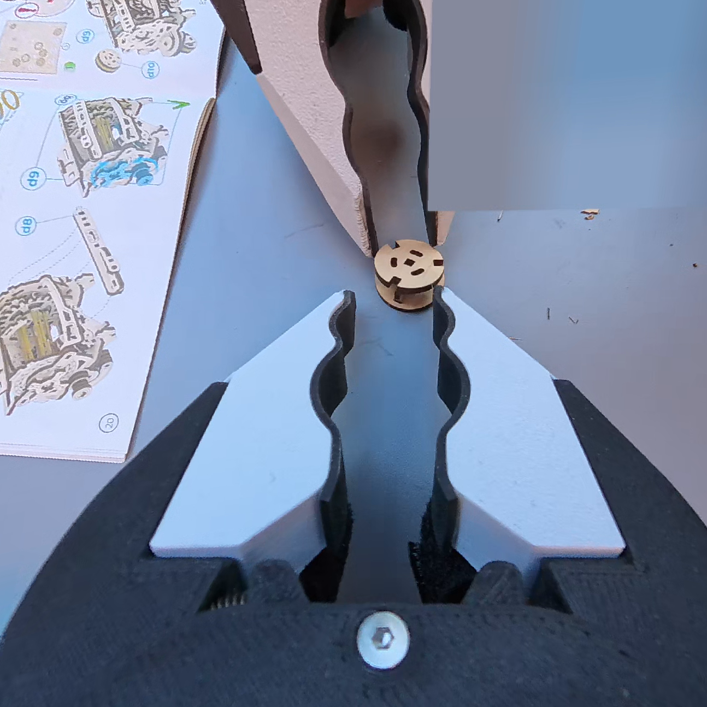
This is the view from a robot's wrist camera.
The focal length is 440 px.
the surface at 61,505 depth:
15 centimetres
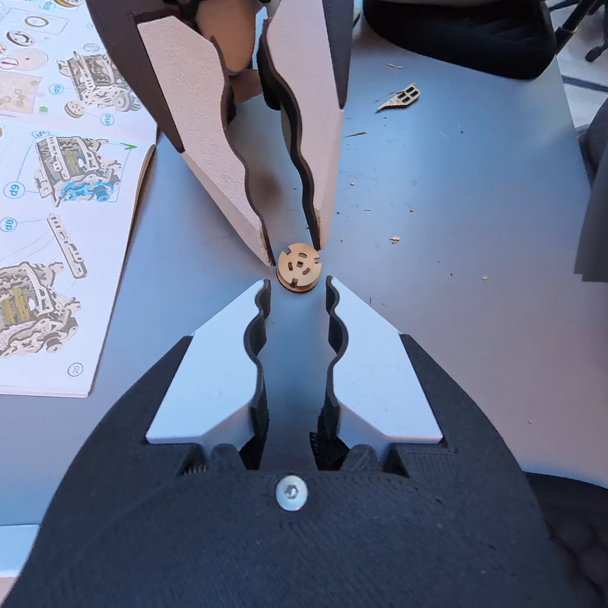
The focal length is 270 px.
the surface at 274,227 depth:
17 centimetres
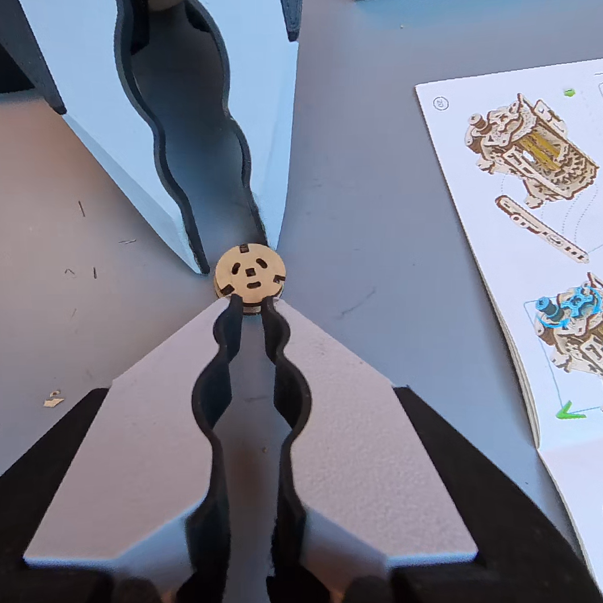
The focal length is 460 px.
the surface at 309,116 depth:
20 centimetres
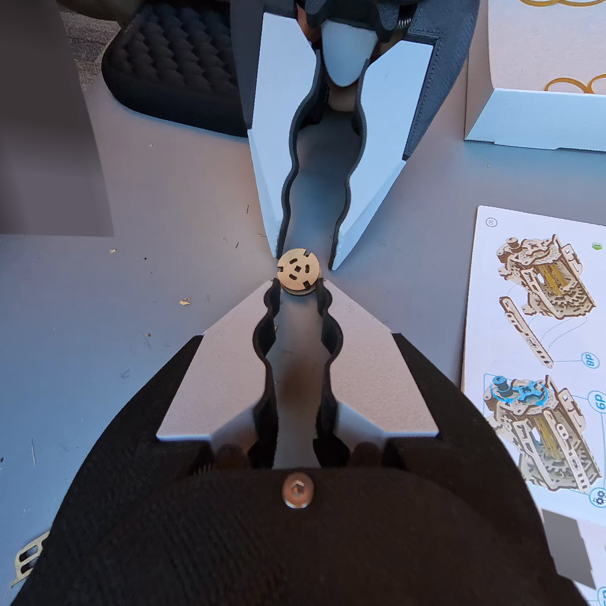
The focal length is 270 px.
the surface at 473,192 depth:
17 centimetres
